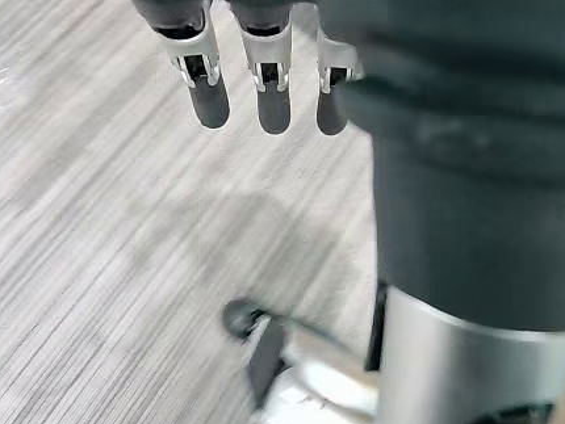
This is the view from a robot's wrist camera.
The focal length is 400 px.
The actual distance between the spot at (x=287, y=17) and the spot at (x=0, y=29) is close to 69.5 cm.
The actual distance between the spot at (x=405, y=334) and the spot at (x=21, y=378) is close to 61.3 cm.
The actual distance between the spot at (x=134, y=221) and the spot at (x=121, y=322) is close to 13.8 cm.
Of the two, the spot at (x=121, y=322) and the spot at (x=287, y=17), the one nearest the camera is the spot at (x=287, y=17).
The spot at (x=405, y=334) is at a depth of 7.4 cm.
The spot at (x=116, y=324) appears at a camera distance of 56.3 cm.
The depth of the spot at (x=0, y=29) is 63.1 cm.
